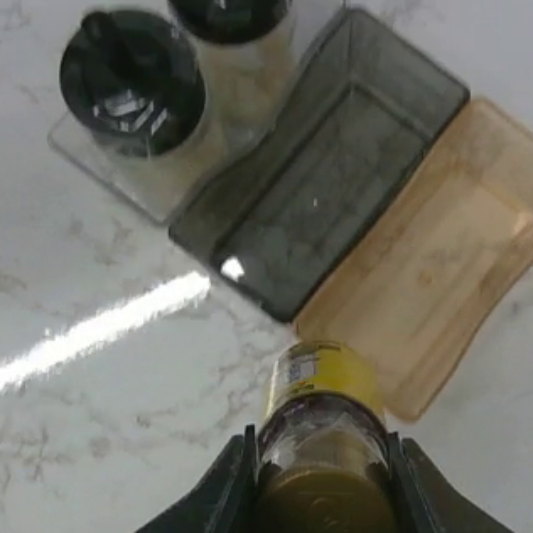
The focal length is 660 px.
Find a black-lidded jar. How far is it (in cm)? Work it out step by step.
Location: (130, 81)
Edge pixels: (95, 137), (195, 57)
Apparent span = √((195 − 95)² + (137 − 57)²) = 128 px
Actual span ≈ 5.7 cm
Depth = focal length × actual span ÷ apparent span = 660 × 5.7 ÷ 128 = 29.4 cm
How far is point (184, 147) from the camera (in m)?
0.315
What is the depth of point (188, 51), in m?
0.293
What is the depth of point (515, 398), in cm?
40.1
